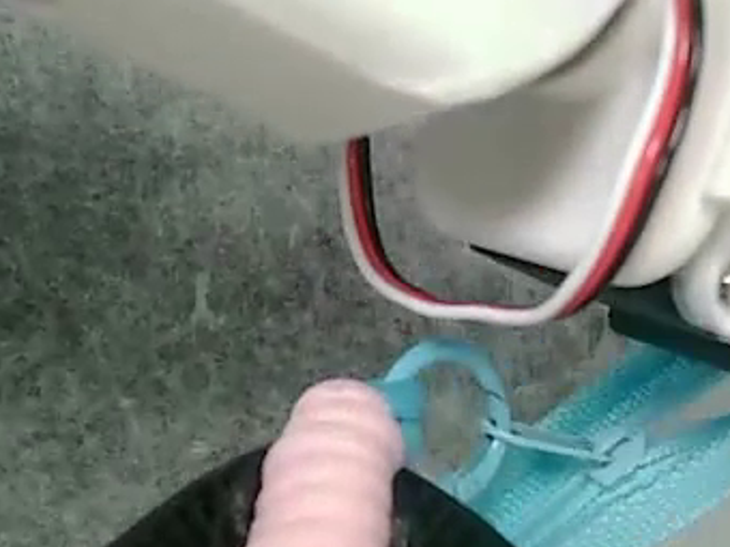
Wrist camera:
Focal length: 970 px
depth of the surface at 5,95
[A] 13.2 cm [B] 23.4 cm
B
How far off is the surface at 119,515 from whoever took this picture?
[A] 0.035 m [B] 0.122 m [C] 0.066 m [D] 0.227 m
D
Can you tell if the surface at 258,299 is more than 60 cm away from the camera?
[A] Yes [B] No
B
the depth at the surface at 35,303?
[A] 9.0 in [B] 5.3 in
A
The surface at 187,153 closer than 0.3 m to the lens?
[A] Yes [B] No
A
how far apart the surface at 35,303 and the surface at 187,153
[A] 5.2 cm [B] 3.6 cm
A
